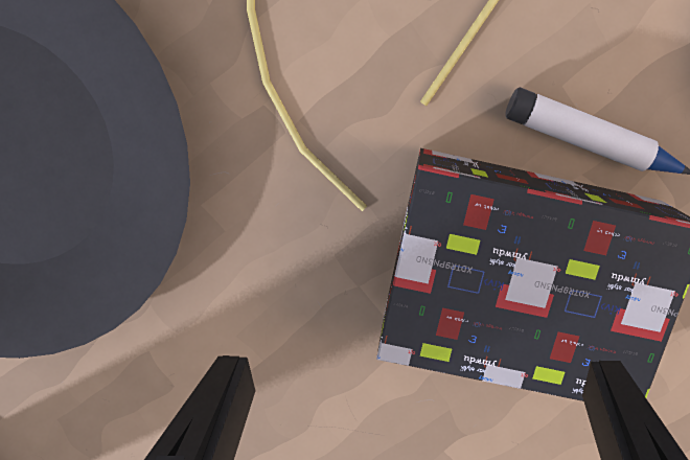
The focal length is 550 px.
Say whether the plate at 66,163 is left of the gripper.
yes
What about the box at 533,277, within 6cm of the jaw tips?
no
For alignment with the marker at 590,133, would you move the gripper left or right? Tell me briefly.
For the marker at 590,133, it's right.
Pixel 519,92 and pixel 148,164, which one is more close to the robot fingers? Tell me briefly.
Pretty sure it's pixel 519,92.
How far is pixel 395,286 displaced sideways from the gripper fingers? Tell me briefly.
That's 1.0cm left.
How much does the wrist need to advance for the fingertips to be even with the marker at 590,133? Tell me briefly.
Roughly 14.7cm.
